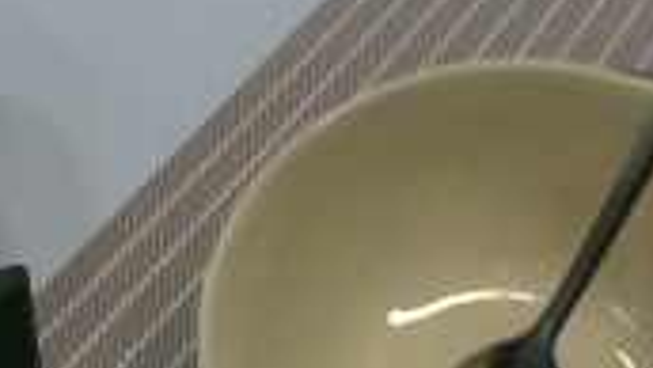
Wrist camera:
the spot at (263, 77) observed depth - 291mm
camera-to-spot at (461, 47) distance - 292mm
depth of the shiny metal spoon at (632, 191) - 166mm
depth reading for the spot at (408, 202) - 196mm
